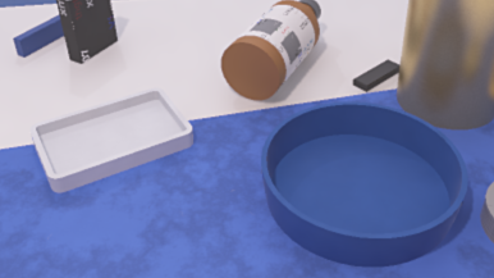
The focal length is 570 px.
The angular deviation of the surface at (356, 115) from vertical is 6 deg.
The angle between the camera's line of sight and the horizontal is 39 deg.
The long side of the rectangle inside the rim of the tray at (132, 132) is 110 millimetres.
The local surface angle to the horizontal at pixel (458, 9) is 90 deg.
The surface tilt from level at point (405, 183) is 0 deg.
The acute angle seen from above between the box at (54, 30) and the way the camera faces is 32 deg.
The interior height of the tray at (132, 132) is 10 millimetres.
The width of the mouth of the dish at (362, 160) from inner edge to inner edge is 141 millimetres.
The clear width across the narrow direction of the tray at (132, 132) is 70 millimetres.
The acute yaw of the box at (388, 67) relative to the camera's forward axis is 50 deg.
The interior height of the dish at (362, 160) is 29 millimetres.
